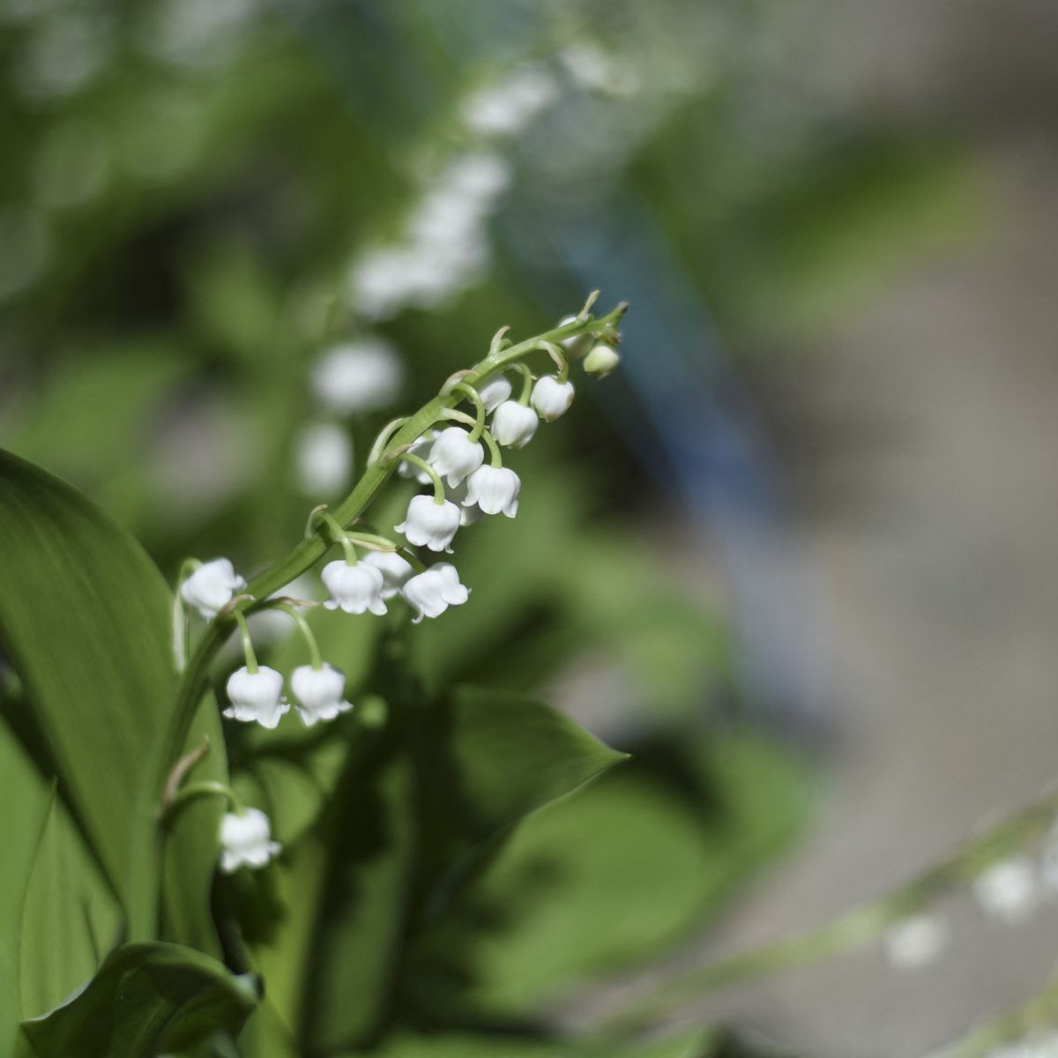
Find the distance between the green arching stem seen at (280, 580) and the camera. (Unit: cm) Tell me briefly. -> Estimated at 18.9 centimeters.
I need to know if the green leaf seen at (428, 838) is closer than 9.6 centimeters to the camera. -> No.
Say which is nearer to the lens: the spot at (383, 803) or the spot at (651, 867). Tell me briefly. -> Should be the spot at (383, 803).
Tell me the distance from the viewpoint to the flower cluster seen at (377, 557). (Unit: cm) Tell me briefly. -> 19.7 centimeters from the camera.
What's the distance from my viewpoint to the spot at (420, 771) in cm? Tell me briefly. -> Estimated at 22.7 centimeters.
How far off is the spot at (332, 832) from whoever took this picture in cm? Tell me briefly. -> Roughly 22.2 centimeters from the viewpoint.
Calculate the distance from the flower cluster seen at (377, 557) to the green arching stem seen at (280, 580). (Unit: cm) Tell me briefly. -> About 1.3 centimeters, straight-line.
